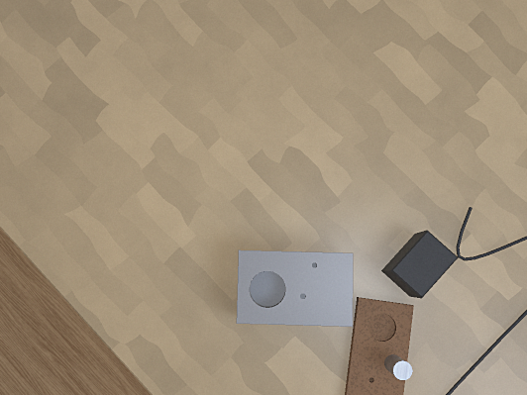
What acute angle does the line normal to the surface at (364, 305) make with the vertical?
0°
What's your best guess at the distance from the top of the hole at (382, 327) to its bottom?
6 mm
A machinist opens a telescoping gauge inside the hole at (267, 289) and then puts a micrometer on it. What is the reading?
35 mm
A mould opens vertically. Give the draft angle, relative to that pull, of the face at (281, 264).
90°
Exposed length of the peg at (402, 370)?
43 mm
